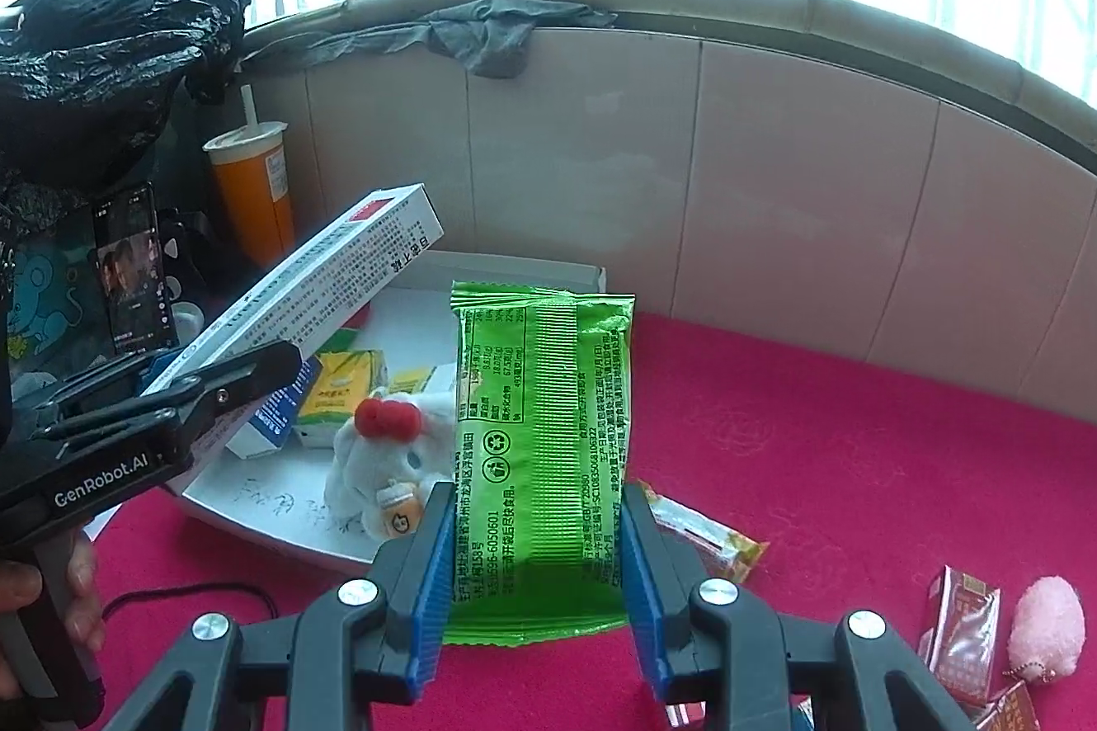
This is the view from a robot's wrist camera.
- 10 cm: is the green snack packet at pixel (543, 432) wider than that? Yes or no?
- No
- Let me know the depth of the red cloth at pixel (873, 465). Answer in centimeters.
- Approximately 30.9 cm.
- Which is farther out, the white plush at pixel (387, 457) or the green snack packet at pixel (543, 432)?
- I think the white plush.
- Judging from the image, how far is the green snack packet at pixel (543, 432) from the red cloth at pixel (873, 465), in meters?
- 0.316 m or so.
